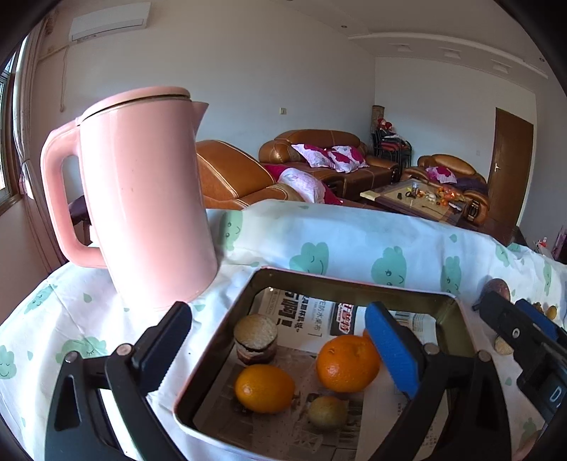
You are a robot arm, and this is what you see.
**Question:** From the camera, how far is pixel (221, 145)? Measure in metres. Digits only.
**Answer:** 1.127

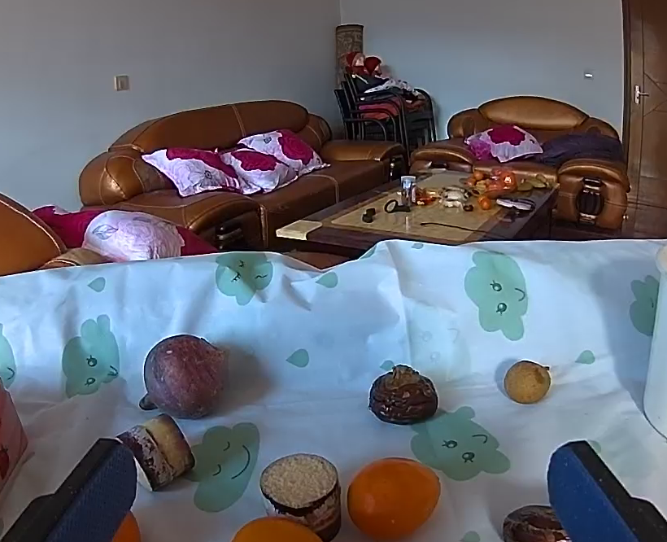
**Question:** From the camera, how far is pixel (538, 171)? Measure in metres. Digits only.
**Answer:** 2.941

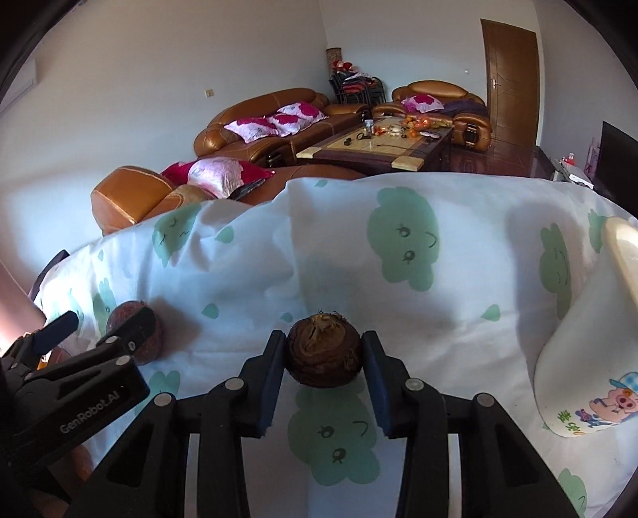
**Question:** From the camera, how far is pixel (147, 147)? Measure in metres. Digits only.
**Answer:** 1.637

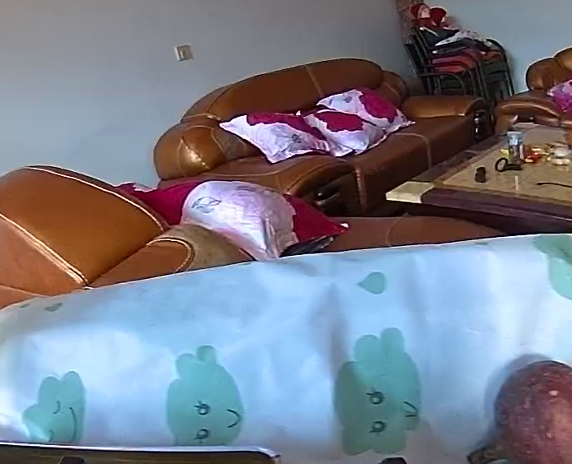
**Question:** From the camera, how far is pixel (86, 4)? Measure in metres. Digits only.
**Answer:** 2.291

